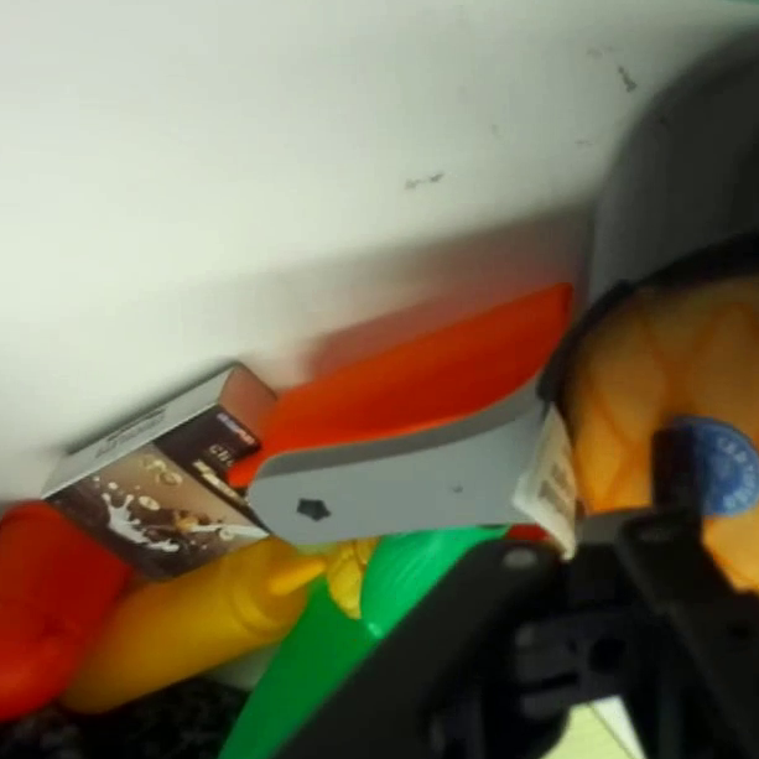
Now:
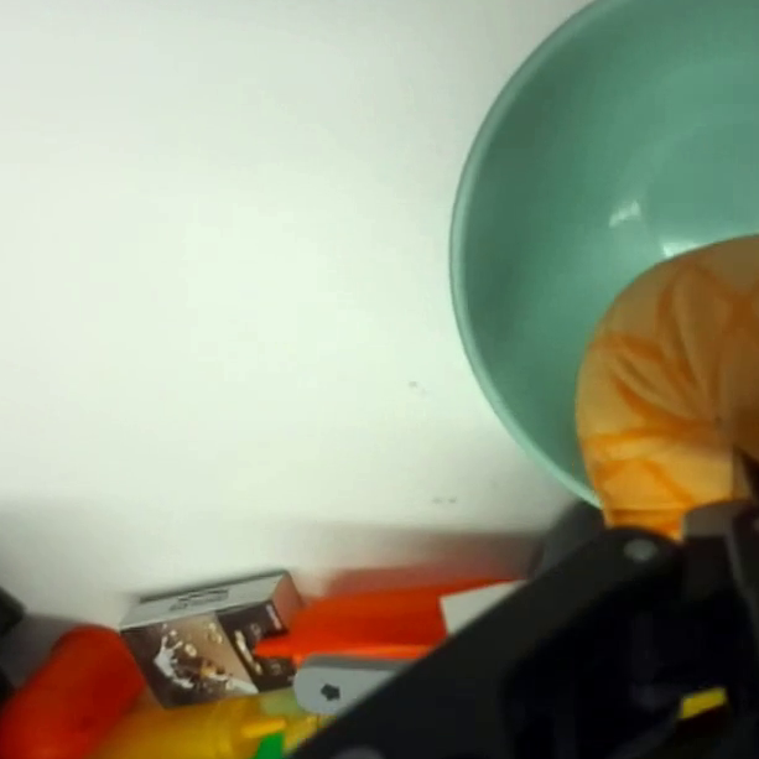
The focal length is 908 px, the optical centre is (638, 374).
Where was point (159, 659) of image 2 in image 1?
[114, 524]
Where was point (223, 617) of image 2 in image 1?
[168, 447]
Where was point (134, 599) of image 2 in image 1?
[57, 454]
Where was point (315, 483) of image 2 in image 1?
[212, 212]
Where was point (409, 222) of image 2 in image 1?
out of view
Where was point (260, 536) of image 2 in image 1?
[176, 320]
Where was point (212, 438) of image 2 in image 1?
[23, 180]
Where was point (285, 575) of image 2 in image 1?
[236, 367]
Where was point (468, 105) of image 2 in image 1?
out of view
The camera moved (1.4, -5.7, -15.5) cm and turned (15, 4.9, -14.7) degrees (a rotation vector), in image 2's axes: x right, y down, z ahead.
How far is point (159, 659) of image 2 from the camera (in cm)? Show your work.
In image 1: (114, 524)
Lens distortion: small
Without the rotation = (114, 524) rotated by (-15, -4.9, 14.7) degrees = (-89, 627)
Parallax in x = -89 - 159 = -248 px
Pixels from centre = -89 - 638 = -727 px
Depth = (focal length × move right - pixels from centre × move ahead) / parallax = (908 × 1.4 - (-727) × (-15.5)) / (-248) = (1271.2 - 11268.5) / (-248) = -9997.3 / (-248) = 40.3 cm
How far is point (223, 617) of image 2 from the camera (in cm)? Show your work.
In image 1: (168, 447)
Lens distortion: small
Without the rotation = (168, 447) rotated by (-15, -4.9, 14.7) degrees = (8, 557)
Parallax in x = 8 - 223 = -215 px
Pixels from centre = 8 - 638 = -630 px
Depth = (focal length × move right - pixels from centre × move ahead) / parallax = (908 × 1.4 - (-630) × (-15.5)) / (-215) = (1271.2 - 9765) / (-215) = -8493.8 / (-215) = 39.5 cm
